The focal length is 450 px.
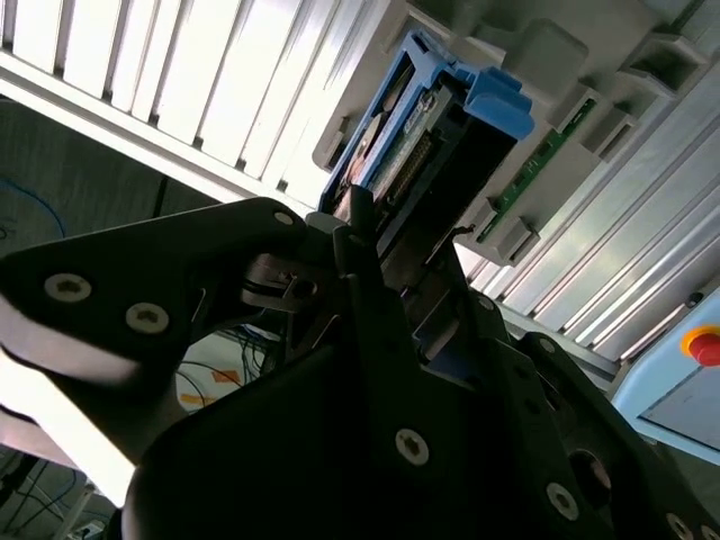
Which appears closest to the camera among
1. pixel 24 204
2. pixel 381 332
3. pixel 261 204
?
pixel 381 332

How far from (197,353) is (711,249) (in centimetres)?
138.1

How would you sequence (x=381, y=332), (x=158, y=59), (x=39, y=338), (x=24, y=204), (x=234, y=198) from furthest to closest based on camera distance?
(x=24, y=204), (x=234, y=198), (x=158, y=59), (x=381, y=332), (x=39, y=338)

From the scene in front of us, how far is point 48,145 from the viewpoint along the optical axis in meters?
1.26

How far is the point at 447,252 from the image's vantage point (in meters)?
0.14

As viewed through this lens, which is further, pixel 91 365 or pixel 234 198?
pixel 234 198

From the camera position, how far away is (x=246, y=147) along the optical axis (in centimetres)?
38.2

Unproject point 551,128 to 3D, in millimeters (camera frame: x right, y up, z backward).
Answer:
(151, 108, -345)

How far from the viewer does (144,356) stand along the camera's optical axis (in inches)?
2.55

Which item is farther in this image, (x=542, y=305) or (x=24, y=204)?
(x=24, y=204)

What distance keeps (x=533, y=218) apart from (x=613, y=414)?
1.009ft

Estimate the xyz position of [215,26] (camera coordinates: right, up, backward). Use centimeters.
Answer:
(-10.7, 18.1, -33.2)

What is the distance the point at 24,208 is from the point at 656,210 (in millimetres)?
1646

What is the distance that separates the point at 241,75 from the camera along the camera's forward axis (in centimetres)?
35.0

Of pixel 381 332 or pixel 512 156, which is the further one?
pixel 512 156

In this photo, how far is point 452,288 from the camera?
13.0cm

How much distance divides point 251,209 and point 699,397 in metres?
0.52

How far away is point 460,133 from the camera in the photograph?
125mm

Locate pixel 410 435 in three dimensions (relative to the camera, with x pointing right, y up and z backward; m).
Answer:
(0.008, -0.026, -0.069)

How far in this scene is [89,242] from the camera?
78mm

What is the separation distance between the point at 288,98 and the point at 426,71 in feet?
0.73

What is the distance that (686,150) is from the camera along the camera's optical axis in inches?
13.99

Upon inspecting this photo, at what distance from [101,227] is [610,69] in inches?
57.50
